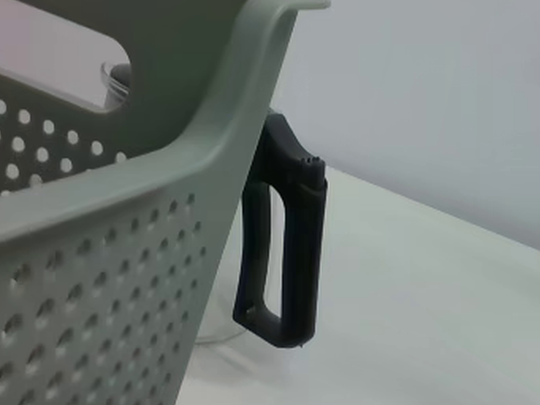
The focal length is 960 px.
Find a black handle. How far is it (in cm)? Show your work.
Location: (284, 166)
Endpoints: (272, 343), (289, 129)
Size in the image = sqrt((289 - 272)^2 + (343 - 129)^2) = 215 px
Actual size: about 10.3 cm
Depth = focal length * actual size / size in the image = 960 * 10.3 / 215 = 46.0 cm
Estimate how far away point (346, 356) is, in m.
0.524
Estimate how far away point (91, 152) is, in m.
0.335
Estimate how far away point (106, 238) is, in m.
0.201
